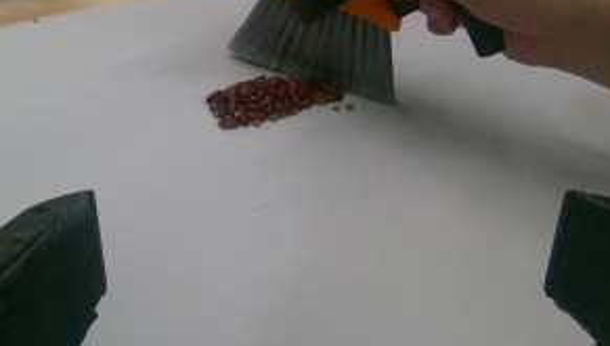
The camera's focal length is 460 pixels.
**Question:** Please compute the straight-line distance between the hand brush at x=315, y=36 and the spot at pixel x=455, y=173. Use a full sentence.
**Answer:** Measured point to point, the hand brush at x=315, y=36 and the spot at pixel x=455, y=173 are 153 mm apart.

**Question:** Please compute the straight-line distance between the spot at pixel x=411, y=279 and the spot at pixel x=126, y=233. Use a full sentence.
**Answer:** Measured point to point, the spot at pixel x=411, y=279 and the spot at pixel x=126, y=233 are 144 mm apart.

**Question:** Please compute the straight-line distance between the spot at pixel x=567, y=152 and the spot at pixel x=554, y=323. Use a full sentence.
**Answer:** Measured point to point, the spot at pixel x=567, y=152 and the spot at pixel x=554, y=323 are 190 mm apart.

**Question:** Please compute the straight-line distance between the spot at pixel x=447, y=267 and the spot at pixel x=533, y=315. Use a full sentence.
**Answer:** Measured point to point, the spot at pixel x=447, y=267 and the spot at pixel x=533, y=315 are 46 mm apart.

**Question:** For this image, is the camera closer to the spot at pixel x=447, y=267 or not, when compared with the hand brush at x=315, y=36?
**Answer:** Yes

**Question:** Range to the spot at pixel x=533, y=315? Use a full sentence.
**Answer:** In camera coordinates, the spot at pixel x=533, y=315 has a depth of 227 mm.

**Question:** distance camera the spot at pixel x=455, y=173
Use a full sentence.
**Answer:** The spot at pixel x=455, y=173 appears at a camera distance of 317 mm.

